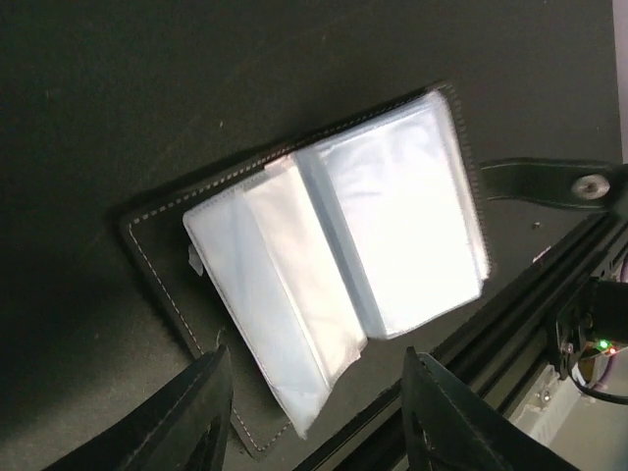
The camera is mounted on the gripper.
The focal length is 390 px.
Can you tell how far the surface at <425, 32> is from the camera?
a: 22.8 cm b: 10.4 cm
a
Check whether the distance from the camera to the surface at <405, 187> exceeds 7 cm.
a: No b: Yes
b
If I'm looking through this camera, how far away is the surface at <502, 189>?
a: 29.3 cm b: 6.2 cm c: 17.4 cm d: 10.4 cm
c
